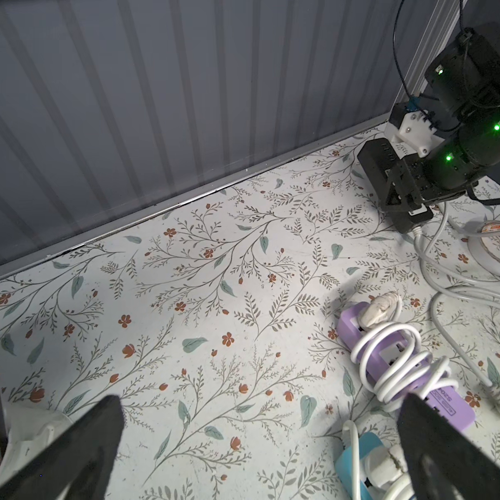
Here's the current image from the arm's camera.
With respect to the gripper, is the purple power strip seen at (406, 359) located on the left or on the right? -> For the purple power strip seen at (406, 359), it's right.
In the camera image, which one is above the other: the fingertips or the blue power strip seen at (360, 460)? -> The fingertips appear above the blue power strip seen at (360, 460) in the camera image.
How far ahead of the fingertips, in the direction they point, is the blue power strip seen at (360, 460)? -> 0.095 m forward.
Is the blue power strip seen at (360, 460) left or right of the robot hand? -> Right!
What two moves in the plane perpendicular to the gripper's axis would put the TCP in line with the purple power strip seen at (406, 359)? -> The alignment correction needed for the purple power strip seen at (406, 359) in the end effector's frame is 0.155 m right and 0.142 m down.
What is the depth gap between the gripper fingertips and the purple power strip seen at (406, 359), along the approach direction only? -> The purple power strip seen at (406, 359) is 0.152 m ahead.
